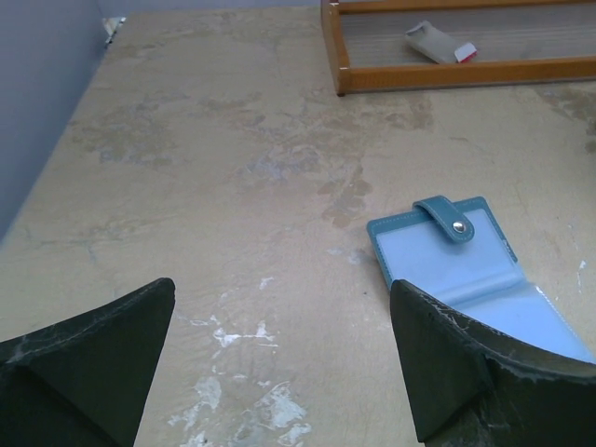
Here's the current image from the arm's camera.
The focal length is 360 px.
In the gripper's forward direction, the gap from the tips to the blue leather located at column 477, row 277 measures 6.4 centimeters.
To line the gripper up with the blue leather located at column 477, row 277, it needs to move 13.3 centimeters right.
